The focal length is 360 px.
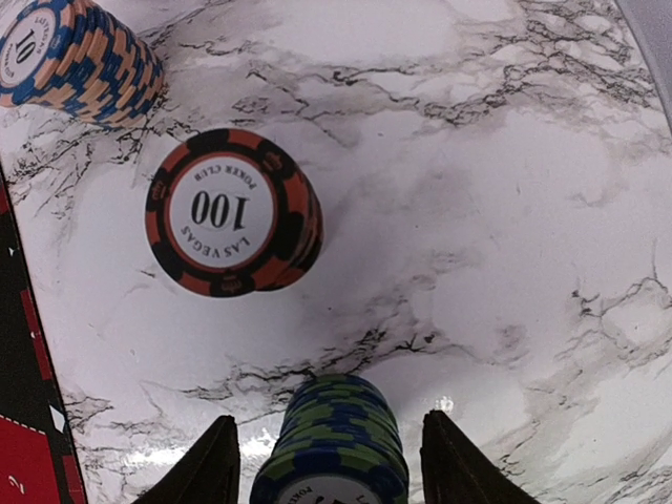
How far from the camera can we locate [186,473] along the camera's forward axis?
0.06 meters

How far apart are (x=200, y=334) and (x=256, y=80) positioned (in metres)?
0.10

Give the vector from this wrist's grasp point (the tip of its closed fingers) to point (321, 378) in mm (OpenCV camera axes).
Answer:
(-3, -6, 30)

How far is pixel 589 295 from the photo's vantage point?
0.404 ft

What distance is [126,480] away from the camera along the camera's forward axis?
0.434 ft

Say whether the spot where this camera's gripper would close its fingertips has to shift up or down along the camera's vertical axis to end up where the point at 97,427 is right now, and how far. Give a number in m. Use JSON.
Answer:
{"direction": "down", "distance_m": 0.032}

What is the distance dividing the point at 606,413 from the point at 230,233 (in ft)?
0.58

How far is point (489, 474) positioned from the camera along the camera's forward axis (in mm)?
60

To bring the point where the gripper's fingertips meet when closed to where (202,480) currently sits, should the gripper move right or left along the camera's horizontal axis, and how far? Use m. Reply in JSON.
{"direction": "left", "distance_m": 0.028}

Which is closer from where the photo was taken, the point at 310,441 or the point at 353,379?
the point at 310,441

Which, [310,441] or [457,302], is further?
[457,302]

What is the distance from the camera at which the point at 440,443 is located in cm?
7.8

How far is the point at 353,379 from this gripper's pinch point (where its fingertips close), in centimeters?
3.0

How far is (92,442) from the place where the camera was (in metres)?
0.13

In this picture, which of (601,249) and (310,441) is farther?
(601,249)

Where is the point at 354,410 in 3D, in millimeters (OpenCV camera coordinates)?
(8, 47, 100)

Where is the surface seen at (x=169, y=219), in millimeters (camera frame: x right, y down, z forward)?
(-38, -7, 81)

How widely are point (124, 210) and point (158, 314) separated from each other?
0.04 meters

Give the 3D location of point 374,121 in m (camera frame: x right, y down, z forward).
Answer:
(0.017, -0.047, 0.126)

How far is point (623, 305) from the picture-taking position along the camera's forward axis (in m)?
0.12

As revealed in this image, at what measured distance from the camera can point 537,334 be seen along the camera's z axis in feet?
0.41

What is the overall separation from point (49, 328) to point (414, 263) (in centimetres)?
16.4

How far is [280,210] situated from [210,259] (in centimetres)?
2.0

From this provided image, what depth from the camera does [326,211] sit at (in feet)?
0.42

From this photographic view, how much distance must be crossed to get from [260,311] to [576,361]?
132mm
